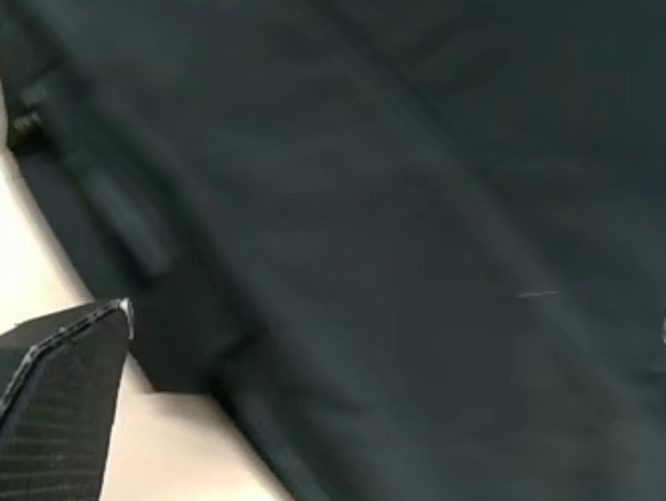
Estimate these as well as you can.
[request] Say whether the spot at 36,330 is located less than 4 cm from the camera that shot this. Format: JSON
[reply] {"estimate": false}
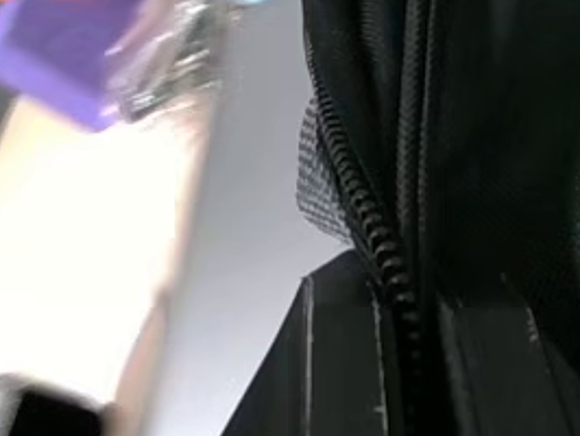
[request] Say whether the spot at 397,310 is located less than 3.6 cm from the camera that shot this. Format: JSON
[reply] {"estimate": false}
